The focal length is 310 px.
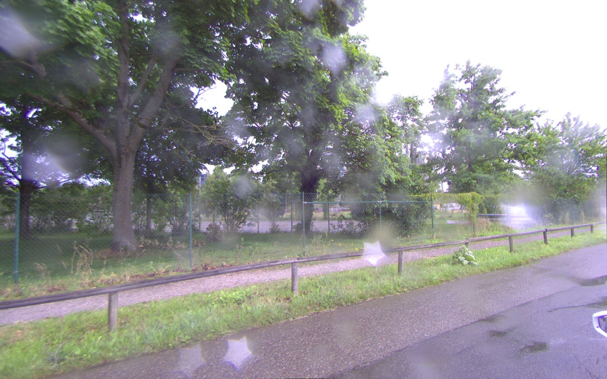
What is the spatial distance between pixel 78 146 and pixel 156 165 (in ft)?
11.3

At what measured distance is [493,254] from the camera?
25.7 feet

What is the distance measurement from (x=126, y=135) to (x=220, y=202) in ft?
30.0

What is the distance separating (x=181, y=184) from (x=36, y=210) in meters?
15.8

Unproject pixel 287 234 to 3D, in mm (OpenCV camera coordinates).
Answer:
(-906, 2028, 15355)

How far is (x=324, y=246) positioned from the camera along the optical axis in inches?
422

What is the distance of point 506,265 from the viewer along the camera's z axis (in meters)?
7.88

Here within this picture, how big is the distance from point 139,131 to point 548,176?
2507 cm

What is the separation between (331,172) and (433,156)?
27.7ft

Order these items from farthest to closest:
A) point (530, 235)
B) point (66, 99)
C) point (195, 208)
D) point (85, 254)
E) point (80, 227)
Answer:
point (80, 227) > point (195, 208) > point (530, 235) > point (85, 254) > point (66, 99)

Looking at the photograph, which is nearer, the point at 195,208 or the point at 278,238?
the point at 278,238

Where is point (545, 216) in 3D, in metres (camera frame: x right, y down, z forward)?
(16.48, 1.62, 21.36)

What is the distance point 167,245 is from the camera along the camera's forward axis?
1157cm

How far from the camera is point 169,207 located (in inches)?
885

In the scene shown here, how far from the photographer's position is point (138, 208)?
77.6ft

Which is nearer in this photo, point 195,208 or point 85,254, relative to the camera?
point 85,254

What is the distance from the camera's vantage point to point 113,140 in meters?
9.98

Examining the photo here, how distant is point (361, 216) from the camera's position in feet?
48.5

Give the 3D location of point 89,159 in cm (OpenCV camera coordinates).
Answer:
(-885, -127, 1272)

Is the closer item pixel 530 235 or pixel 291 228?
pixel 530 235

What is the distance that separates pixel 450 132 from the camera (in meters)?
19.9

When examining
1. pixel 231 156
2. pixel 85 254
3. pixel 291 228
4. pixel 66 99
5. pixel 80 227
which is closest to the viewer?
pixel 66 99

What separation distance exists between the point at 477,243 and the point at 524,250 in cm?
182
